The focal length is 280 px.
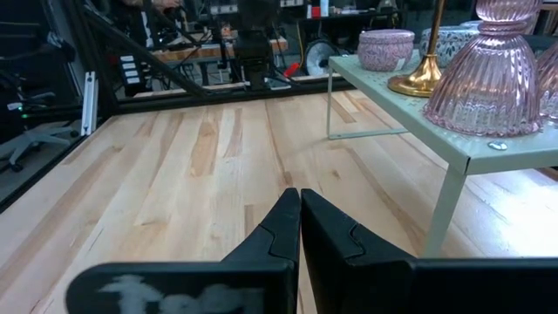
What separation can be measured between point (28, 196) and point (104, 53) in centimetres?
37.6

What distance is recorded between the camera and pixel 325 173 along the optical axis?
1.321 ft

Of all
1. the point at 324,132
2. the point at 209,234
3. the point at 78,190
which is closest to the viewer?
the point at 209,234

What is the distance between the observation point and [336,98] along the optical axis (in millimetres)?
676

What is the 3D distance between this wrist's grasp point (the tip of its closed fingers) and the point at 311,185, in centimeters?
27.3

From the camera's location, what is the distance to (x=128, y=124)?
62.6cm

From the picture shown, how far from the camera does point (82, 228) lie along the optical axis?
33.2cm

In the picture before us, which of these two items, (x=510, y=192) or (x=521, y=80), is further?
(x=510, y=192)

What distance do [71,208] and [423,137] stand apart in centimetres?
41.8

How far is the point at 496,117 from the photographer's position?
0.17m

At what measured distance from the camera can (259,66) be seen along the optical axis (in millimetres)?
691

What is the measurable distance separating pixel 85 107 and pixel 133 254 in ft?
1.52

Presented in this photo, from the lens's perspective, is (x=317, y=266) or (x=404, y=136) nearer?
(x=317, y=266)

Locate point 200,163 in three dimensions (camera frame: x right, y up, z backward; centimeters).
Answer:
(-12.3, -1.2, -44.9)

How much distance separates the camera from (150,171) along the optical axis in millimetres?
438

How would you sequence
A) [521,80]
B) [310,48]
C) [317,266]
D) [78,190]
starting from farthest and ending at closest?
[310,48] → [78,190] → [521,80] → [317,266]

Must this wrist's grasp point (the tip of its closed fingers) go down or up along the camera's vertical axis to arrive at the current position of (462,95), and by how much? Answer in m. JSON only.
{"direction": "up", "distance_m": 0.057}

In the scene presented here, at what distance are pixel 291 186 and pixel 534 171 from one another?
321 mm

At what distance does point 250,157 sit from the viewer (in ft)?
1.50

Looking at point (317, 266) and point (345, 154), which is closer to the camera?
point (317, 266)

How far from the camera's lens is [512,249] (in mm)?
264

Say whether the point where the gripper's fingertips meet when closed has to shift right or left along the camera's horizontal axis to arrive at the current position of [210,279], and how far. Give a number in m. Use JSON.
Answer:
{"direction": "left", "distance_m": 0.019}

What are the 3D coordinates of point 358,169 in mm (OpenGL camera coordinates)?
(114, -19, -404)

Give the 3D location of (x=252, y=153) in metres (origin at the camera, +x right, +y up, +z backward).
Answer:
(-0.043, 0.005, -0.471)

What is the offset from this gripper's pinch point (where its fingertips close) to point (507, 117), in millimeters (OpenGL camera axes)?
(126, 42, -58)

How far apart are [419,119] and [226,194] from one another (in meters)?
0.26

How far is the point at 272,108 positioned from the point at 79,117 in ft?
1.57
